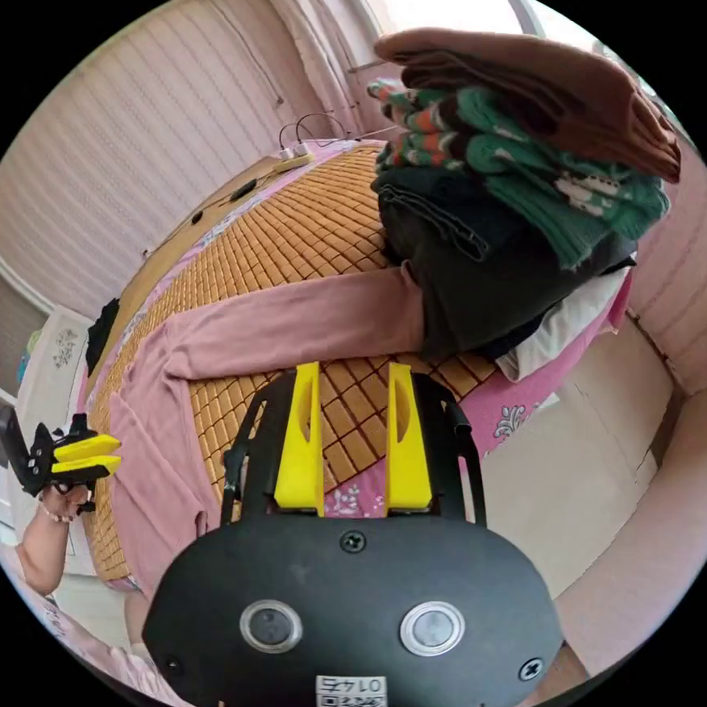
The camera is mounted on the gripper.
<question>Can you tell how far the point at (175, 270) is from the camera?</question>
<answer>0.665 m</answer>
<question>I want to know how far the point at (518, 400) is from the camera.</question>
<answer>0.172 m</answer>
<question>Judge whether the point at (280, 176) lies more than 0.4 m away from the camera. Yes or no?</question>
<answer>yes</answer>
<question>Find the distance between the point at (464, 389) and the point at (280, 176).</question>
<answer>0.931 m</answer>
